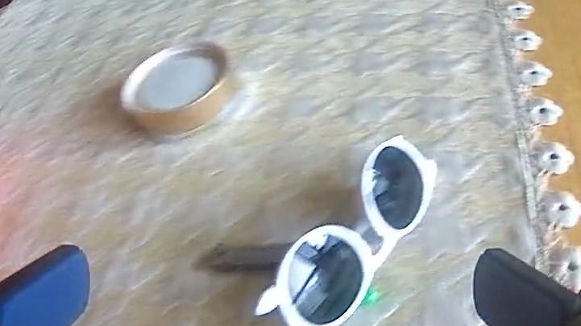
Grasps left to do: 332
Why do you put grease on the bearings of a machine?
Grease reduces friction and wear between the moving parts.

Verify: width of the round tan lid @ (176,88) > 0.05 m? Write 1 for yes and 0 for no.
1

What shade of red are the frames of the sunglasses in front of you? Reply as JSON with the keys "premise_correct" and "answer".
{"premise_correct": false, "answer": "The frames of the sunglasses are white, not red."}

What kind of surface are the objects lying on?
A patterned, beige-toned cloth

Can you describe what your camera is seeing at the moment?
I see a pair of white-framed sunglasses with dark round lenses and a round tan object with a pale center, both resting on a patterned cloth. The cloth has a decorative trim along its right side, and the tips of my gripper show at the lower left and right. The picture is somewhat blurry.

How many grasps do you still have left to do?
332 grasps

